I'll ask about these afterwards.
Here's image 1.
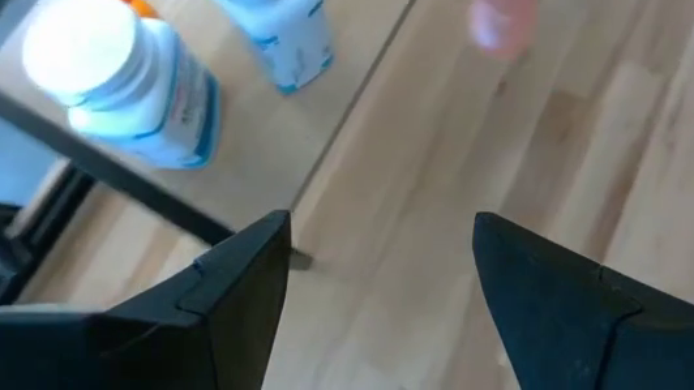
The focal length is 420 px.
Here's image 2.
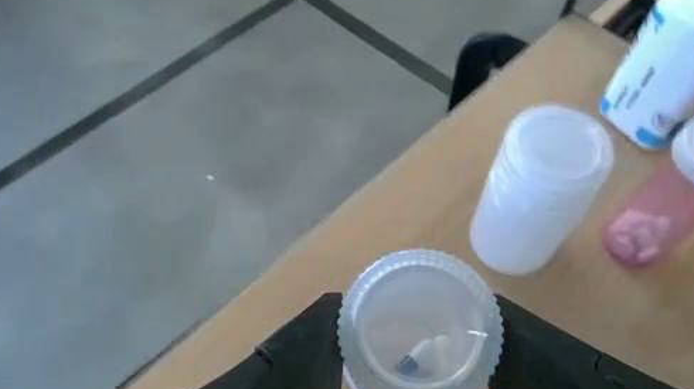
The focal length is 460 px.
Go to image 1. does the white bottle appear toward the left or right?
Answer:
left
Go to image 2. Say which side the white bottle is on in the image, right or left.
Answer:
right
